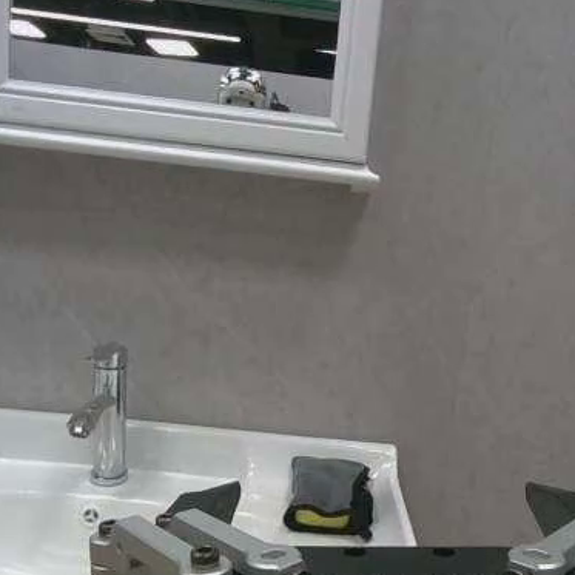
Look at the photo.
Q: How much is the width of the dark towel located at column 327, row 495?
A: About 105 mm.
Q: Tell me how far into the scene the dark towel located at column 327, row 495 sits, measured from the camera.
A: 755 mm.
